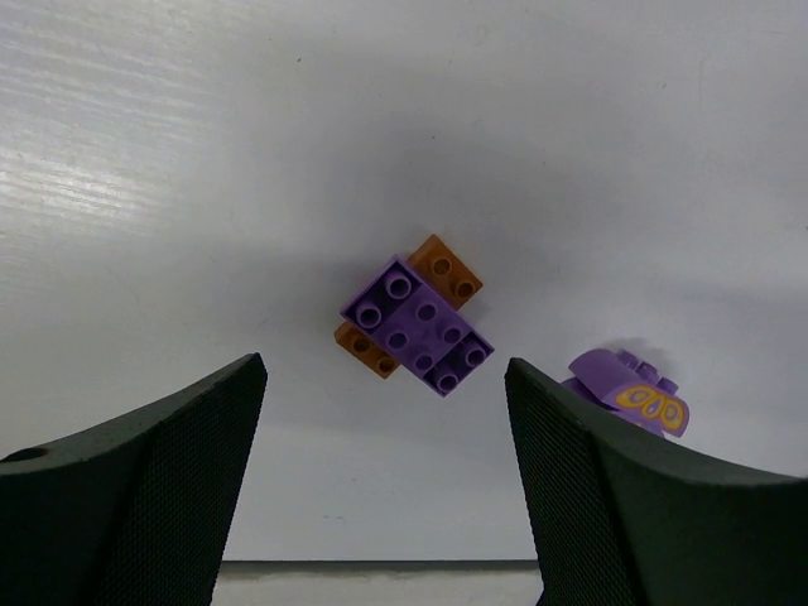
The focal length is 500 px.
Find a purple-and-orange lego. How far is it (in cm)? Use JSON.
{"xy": [619, 381], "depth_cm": 23.3}
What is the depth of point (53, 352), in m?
0.198
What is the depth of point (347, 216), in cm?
20.2
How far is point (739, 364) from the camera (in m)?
0.288
